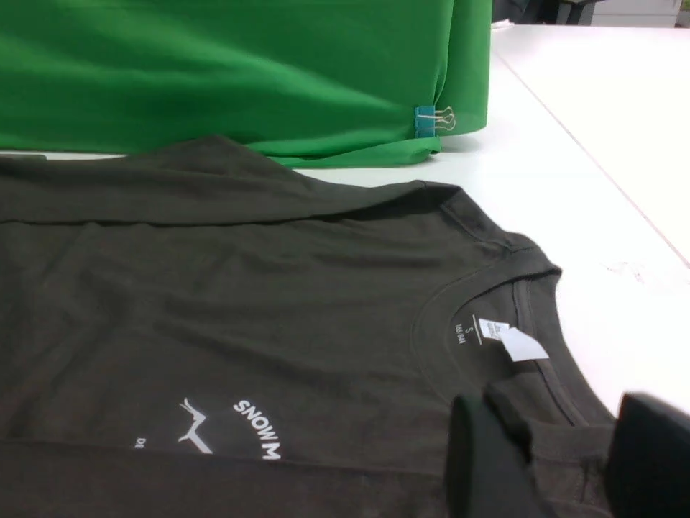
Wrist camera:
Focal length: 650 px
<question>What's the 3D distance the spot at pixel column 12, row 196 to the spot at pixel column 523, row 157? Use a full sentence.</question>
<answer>Taking depth into account, the spot at pixel column 12, row 196 and the spot at pixel column 523, row 157 are 20.4 inches apart.</answer>
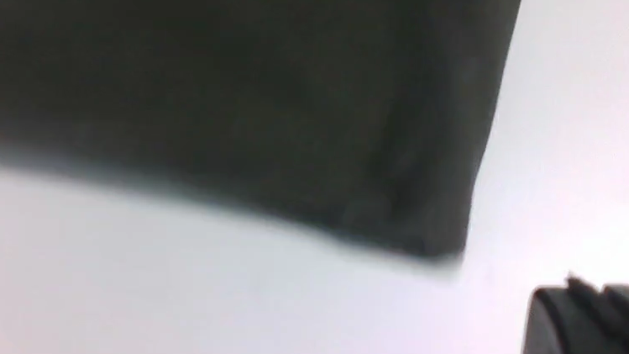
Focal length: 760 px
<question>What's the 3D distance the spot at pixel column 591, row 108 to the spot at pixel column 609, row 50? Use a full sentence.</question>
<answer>Taking depth into account, the spot at pixel column 591, row 108 and the spot at pixel column 609, row 50 are 1.3 inches apart.</answer>
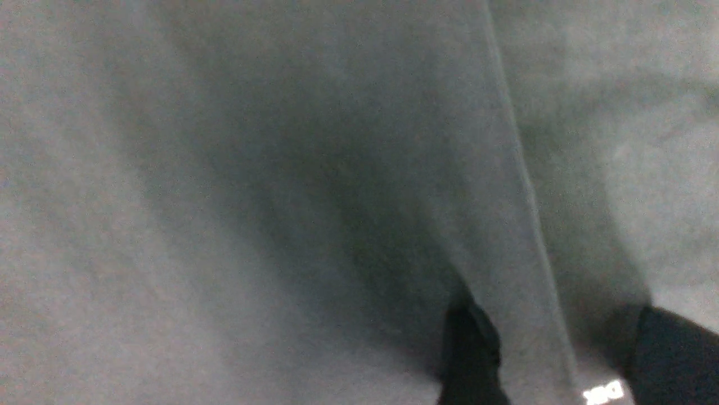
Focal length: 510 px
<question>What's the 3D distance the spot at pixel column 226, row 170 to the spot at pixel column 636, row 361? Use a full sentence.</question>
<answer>Taking depth into account, the spot at pixel column 226, row 170 and the spot at pixel column 636, row 361 are 3.9 inches apart.</answer>
